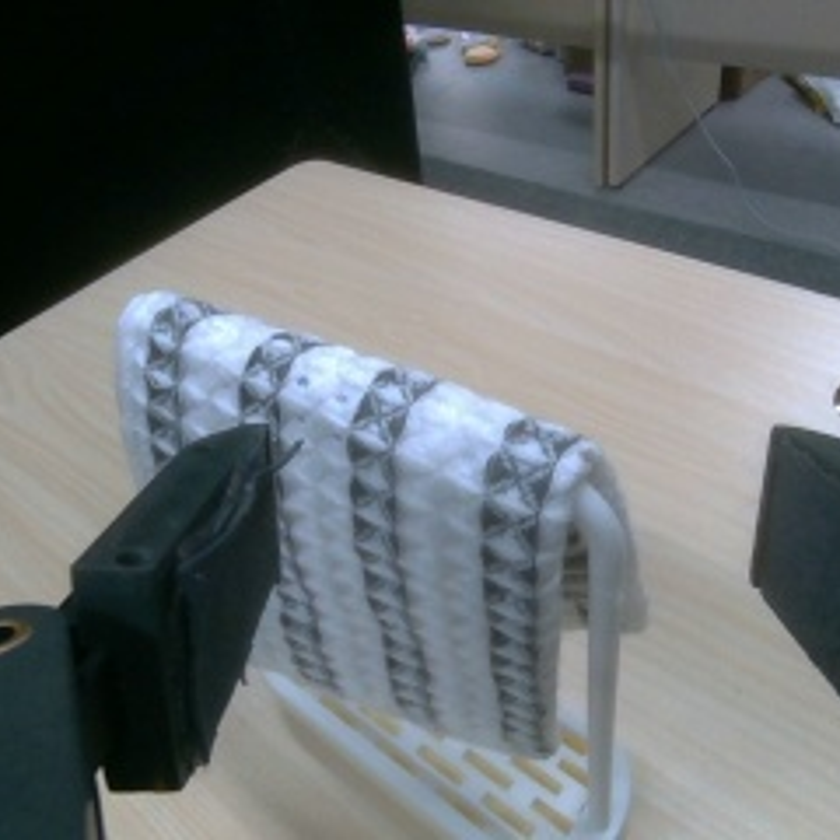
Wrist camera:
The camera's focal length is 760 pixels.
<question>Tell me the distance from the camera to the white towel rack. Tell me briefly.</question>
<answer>Approximately 0.277 m.</answer>
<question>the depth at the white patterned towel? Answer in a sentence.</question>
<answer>The depth is 0.171 m.</answer>
